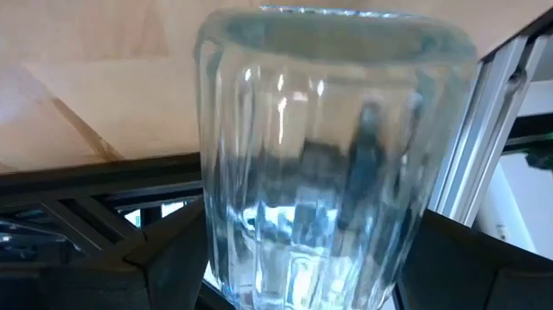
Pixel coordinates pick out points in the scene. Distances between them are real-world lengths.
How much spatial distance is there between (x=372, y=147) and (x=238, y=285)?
5.3 centimetres

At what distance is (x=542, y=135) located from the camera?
27.2 centimetres

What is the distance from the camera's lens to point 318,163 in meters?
0.068

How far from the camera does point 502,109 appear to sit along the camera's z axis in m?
0.139

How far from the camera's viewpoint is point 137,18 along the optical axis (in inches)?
3.30

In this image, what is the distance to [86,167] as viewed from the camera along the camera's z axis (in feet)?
0.607

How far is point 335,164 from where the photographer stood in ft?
0.223

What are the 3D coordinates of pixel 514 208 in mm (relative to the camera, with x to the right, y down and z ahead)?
(1870, 420, 2241)

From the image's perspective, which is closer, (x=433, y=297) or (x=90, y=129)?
(x=433, y=297)

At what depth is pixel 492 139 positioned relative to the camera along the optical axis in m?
0.146

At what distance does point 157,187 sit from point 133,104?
7.9cm

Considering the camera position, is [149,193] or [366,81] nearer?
[366,81]

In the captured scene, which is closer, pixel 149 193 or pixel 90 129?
pixel 90 129

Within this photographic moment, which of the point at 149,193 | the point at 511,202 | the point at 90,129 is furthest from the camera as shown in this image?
the point at 511,202

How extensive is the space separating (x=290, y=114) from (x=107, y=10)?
0.196 feet

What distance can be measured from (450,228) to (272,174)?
0.164 ft

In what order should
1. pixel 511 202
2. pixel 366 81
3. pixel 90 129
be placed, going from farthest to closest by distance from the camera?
1. pixel 511 202
2. pixel 90 129
3. pixel 366 81

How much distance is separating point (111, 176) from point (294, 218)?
15.9 centimetres

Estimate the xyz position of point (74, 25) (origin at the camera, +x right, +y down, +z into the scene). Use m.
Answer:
(-0.057, -0.037, 0.082)

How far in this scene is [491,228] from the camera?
7.940ft

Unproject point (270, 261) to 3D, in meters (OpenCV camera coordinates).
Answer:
(-0.002, 0.028, 0.077)

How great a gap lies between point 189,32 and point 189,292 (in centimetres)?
7.9

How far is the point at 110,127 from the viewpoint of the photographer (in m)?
0.144
